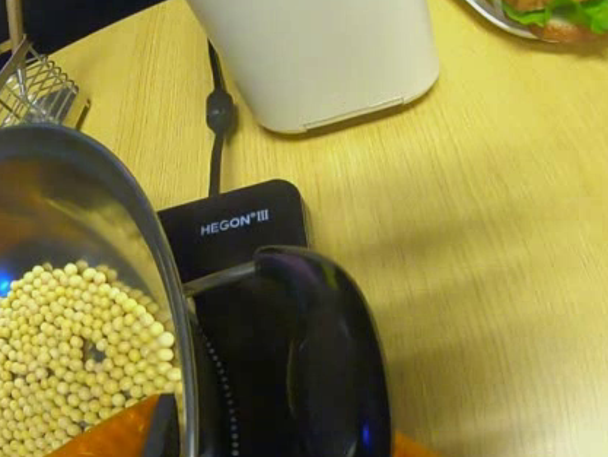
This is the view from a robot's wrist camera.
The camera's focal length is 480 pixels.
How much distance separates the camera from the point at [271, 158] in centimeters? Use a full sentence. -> The camera is separated from the point at [271, 158] by 28.9 centimeters.
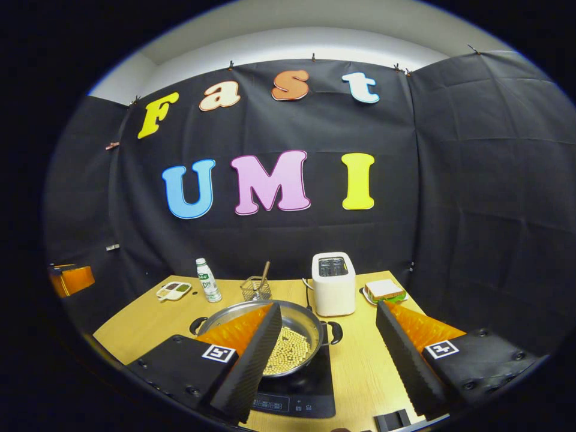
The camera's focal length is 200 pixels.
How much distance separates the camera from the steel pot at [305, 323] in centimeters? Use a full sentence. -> The camera is separated from the steel pot at [305, 323] by 40.5 centimeters.
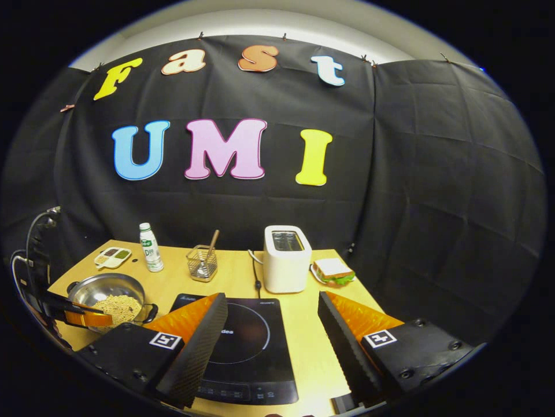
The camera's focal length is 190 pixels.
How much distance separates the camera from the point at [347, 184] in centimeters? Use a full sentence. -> The camera is separated from the point at [347, 184] by 96.1 centimeters.
